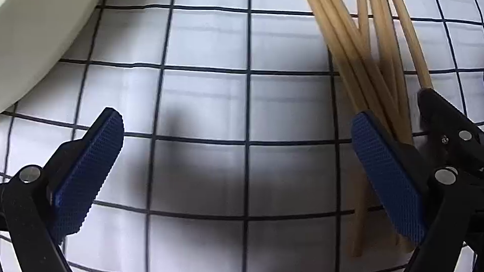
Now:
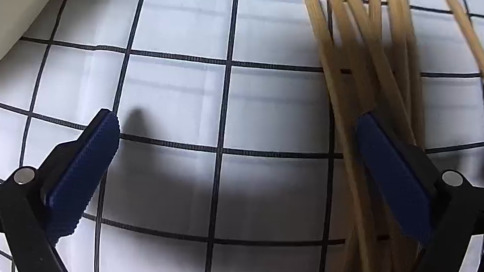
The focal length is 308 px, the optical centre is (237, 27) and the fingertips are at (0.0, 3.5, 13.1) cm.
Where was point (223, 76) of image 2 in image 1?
[244, 83]
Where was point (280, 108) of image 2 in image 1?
[294, 106]
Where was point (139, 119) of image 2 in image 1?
[177, 123]
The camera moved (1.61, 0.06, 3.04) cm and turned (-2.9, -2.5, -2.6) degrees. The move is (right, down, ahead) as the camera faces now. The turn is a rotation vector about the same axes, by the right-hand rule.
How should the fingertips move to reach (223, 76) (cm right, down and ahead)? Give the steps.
Match in image 1: (244, 83)
Lens distortion: small
With the camera's turn undone = (244, 83) rotated by (2.9, 2.5, 2.6) degrees = (255, 68)
Parallax in x = 255 − 223 = 32 px
Pixels from centre = 255 − 237 = 18 px
Depth = (focal length × move right − pixels from centre × move ahead) ÷ parallax = (308 × 1.61 − 18 × 3.04) ÷ 32 = (495.88 − 54.72) ÷ 32 = 441.16 ÷ 32 = 13.8 cm
Right of the camera = (x − centre x) × depth ÷ focal length = (223 − 237) × 13.8 ÷ 308 = -0.6 cm
Down from the camera = (y − centre y) × depth ÷ focal length = (76 − 27) × 13.8 ÷ 308 = 2.2 cm
Offset = (right, down, depth) − fingertips = (-0.6, 2.2, 13.8) − (0.0, 3.5, 13.1) = (-0.6, -1.3, 0.7) cm
Is that point where the fingertips would close? maybe
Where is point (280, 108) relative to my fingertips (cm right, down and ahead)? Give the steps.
Match in image 1: (294, 106)
Lens distortion: small
With the camera's turn undone = (294, 106) rotated by (2.9, 2.5, 2.6) degrees = (304, 93)
Parallax in x = 304 − 280 = 24 px
Pixels from centre = 304 − 237 = 67 px
Depth = (focal length × move right − pixels from centre × move ahead) ÷ parallax = (308 × 1.61 − 67 × 3.04) ÷ 24 = (495.88 − 203.68) ÷ 24 = 292.2 ÷ 24 = 12.2 cm
Right of the camera = (x − centre x) × depth ÷ focal length = (280 − 237) × 12.2 ÷ 308 = 1.7 cm
Down from the camera = (y − centre y) × depth ÷ focal length = (108 − 27) × 12.2 ÷ 308 = 3.2 cm
Offset = (right, down, depth) − fingertips = (1.7, 3.2, 12.2) − (0.0, 3.5, 13.1) = (1.7, -0.3, -0.9) cm
Is that point where the fingertips would close? yes
